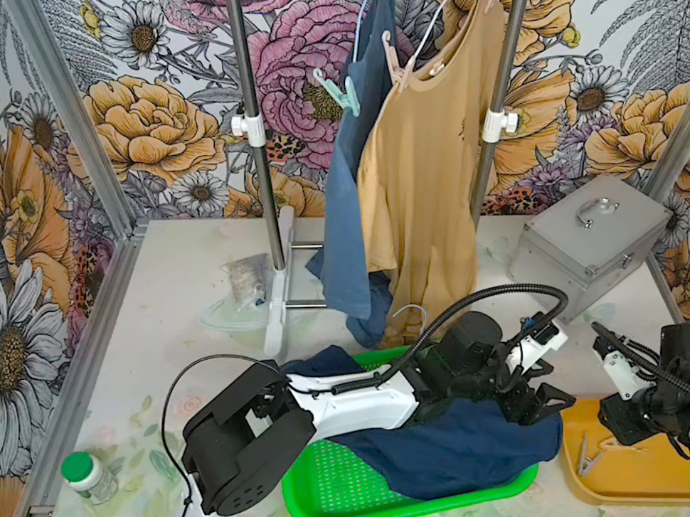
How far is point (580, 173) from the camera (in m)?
1.19
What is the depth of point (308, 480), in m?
0.86
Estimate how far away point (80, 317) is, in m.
1.09
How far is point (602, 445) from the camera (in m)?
0.89
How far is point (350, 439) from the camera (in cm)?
87.8
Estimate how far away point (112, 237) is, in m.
1.24
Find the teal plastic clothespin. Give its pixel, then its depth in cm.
(348, 98), 63.0 cm
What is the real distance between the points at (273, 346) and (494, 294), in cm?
49.5
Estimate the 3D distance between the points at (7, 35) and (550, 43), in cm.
90.6
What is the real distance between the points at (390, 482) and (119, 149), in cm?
85.2
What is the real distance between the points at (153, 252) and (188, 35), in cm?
48.1
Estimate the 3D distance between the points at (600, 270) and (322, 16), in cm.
65.6
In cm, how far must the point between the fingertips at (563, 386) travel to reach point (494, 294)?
26.6
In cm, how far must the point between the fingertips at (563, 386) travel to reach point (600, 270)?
27.1
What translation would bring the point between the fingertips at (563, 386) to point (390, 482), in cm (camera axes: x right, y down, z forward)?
-25.0, 16.3, 5.7
